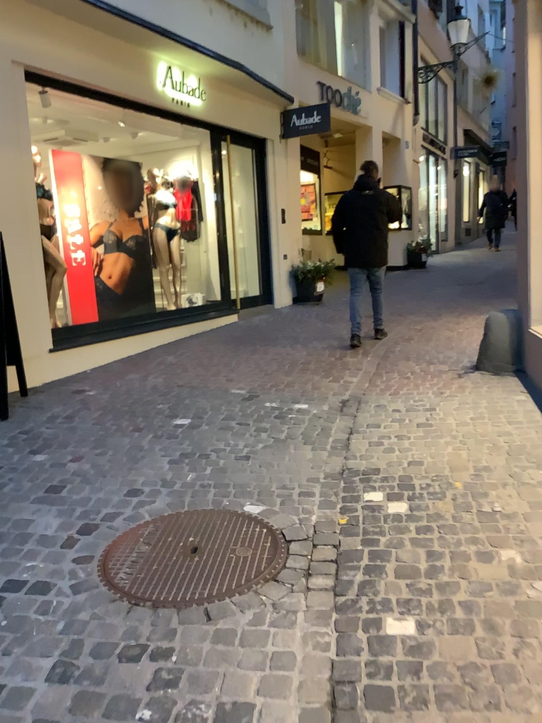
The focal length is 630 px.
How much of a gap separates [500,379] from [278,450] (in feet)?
6.61

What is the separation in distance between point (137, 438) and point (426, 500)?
5.86 ft

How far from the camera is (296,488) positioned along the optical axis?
3.04 meters

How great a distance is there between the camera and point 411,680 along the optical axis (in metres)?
1.75

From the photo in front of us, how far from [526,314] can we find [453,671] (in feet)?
11.0

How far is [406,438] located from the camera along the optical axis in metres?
3.61

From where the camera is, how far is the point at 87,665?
187 cm

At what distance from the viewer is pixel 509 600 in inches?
81.1

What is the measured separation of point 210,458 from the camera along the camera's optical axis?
3.45 m

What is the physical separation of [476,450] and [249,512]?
130 cm

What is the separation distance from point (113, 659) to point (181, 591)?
1.25 feet

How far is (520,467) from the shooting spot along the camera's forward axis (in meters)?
3.04

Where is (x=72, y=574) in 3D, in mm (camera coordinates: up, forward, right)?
(-792, 2373, -740)

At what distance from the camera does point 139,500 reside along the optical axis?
2969mm

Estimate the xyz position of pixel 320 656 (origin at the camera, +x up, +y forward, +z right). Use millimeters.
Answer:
(-867, 1877, 145)

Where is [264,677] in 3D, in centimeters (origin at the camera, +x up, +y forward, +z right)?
(-89, 180, -2)

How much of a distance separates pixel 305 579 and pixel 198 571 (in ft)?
1.31

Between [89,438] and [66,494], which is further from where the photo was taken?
[89,438]

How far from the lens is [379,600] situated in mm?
2125
